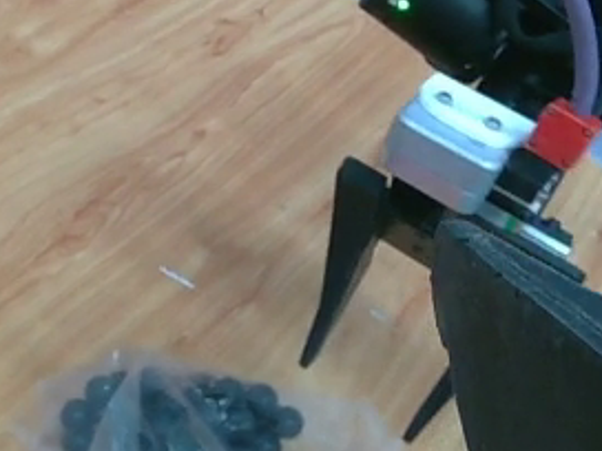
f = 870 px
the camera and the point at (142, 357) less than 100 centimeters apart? Yes.
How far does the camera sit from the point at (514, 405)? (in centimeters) About 12.0 centimeters.
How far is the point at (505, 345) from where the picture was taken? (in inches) About 4.8 inches.
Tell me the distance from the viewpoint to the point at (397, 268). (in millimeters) About 659 millimeters.
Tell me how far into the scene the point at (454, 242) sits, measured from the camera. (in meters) About 0.144 meters.
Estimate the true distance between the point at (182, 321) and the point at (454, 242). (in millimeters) About 444 millimeters.
